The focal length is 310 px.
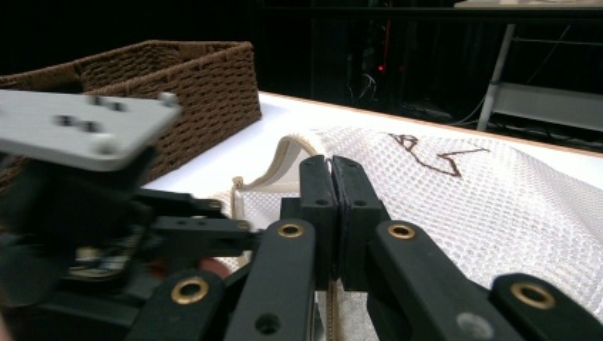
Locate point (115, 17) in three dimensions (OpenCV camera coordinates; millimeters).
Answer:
(-510, -427, 848)

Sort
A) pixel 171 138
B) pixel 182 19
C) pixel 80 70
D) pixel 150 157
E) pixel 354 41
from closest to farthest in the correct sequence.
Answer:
pixel 150 157 → pixel 171 138 → pixel 80 70 → pixel 182 19 → pixel 354 41

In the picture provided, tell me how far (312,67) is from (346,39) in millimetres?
211

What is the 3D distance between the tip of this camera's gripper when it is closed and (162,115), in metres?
0.074

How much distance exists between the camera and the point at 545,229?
24.7 cm

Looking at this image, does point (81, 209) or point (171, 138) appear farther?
point (171, 138)

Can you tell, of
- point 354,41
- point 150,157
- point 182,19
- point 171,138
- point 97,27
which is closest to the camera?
point 150,157

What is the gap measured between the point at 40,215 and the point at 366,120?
0.444 meters

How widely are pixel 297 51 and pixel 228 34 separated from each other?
384 millimetres

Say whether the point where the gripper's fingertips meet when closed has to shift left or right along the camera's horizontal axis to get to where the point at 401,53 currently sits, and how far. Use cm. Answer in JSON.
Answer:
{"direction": "right", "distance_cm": 47.0}

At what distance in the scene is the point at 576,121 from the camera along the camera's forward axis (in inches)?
49.83

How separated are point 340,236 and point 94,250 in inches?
3.88

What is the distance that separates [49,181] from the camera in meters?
0.099

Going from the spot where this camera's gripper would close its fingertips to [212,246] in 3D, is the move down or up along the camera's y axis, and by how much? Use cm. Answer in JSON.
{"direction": "down", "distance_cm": 3.3}

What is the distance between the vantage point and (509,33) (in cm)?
126.4

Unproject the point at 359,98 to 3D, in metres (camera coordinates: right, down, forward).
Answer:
(0.369, -0.454, 1.926)

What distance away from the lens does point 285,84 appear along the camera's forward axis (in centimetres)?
164.9

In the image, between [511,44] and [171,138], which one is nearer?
[171,138]

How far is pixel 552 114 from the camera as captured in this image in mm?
1308

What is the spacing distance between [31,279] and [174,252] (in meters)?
0.059

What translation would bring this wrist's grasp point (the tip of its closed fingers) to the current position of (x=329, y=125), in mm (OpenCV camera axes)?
(37, -80, 371)

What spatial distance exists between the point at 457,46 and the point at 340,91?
69.6 centimetres

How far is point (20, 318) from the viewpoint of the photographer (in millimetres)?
103

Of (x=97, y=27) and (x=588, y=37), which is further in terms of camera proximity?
(x=588, y=37)

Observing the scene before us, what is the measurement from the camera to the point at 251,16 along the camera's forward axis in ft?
4.450

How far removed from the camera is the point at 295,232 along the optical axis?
74 mm

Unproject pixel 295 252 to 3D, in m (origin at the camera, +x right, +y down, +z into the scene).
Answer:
(-0.001, 0.017, 0.065)
